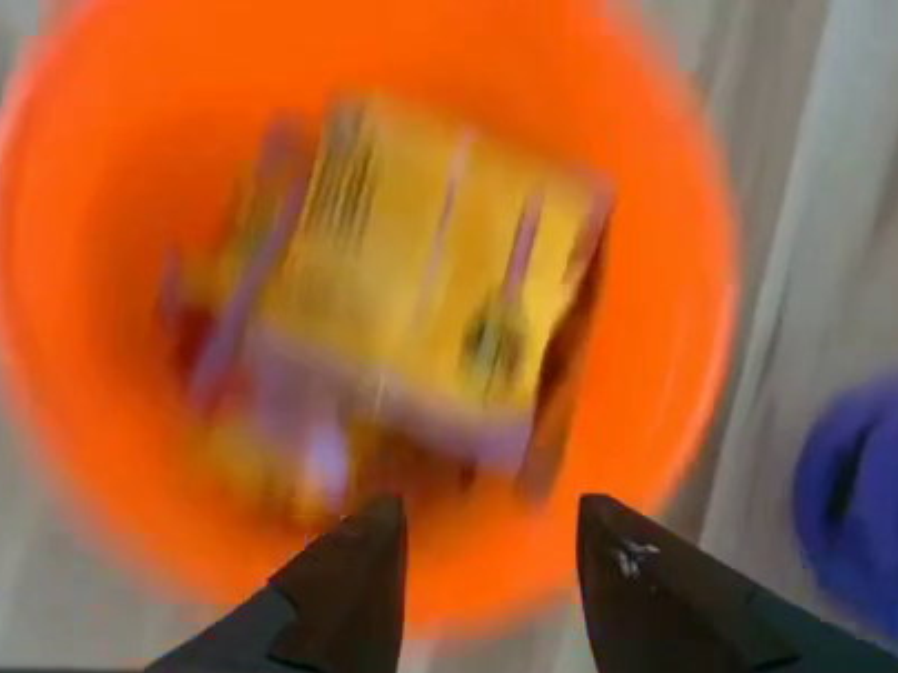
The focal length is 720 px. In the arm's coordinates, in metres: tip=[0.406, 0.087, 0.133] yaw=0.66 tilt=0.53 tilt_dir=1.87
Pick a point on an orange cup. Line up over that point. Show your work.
Orange cup: at (154, 85)
Spot straight below the gripper: (423, 526)
Gap right in the image: about -0.062 m
Gap up in the image: about 0.094 m
Image right, in the arm's axes = (cos(yaw), sin(yaw)) = (cos(0.66), sin(0.66)) = (0.790, 0.613)
Image up, in the arm's axes = (-sin(yaw), cos(yaw)) = (-0.613, 0.790)
Move = gap right * image right + gap up * image up = -0.062 * (0.790, 0.613) + 0.094 * (-0.613, 0.790) = (-0.107, 0.036) m
Target = tip + move = (0.406, 0.087) + (-0.107, 0.036) = (0.299, 0.123) m
Distance to move = sqrt((-0.107)^2 + 0.036^2) = 0.113 m
Lined up already (within 0.02 m)? 0.113 >= 0.02, so no
